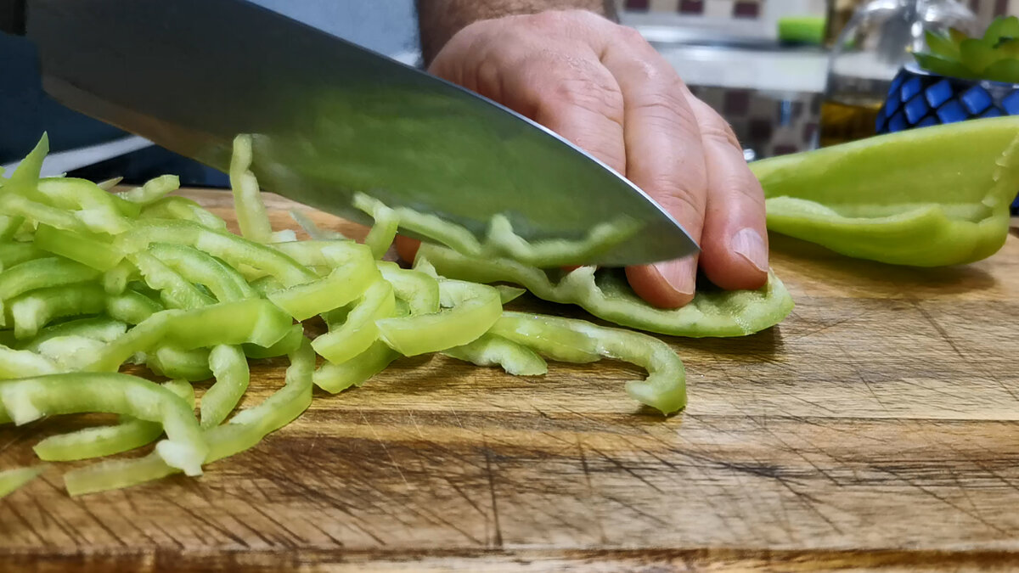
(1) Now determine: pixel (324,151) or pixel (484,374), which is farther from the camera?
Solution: pixel (324,151)
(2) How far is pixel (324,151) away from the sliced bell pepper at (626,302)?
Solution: 4.4 inches
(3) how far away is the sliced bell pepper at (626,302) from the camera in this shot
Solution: 14.9 inches
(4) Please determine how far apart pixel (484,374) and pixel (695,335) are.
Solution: 2.7 inches
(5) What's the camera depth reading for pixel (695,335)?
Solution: 14.6 inches
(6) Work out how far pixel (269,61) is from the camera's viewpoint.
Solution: 15.3 inches
